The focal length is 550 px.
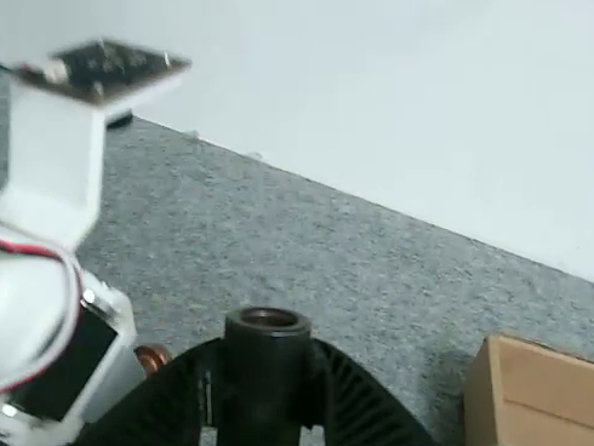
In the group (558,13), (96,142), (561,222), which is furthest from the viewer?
(561,222)

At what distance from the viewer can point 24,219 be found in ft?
0.50

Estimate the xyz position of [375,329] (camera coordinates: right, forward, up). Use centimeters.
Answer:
(4.7, 32.7, -6.4)

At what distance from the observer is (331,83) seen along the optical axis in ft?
1.47

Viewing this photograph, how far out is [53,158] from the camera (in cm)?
15.3

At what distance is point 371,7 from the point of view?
417mm

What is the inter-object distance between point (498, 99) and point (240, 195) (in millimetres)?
208

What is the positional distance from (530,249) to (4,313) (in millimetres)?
414

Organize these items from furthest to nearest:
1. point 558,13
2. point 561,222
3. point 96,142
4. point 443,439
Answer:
point 561,222 → point 558,13 → point 443,439 → point 96,142

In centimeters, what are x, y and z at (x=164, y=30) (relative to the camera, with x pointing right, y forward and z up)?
(-11.4, 47.7, 16.4)

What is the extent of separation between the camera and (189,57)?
18.84 inches

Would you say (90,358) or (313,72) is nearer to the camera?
(90,358)

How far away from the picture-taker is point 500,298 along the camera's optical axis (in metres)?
0.39

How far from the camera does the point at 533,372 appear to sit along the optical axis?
285 millimetres

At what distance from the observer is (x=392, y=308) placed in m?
0.35

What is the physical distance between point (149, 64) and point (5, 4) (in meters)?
0.45

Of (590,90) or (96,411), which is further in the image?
(590,90)

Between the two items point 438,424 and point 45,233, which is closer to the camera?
point 45,233

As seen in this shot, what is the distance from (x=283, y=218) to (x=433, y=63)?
16.2cm

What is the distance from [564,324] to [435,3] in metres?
0.24

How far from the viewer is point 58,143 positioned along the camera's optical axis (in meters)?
0.15

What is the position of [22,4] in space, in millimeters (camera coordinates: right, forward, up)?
(-253, 514, 202)

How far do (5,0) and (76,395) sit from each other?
496mm
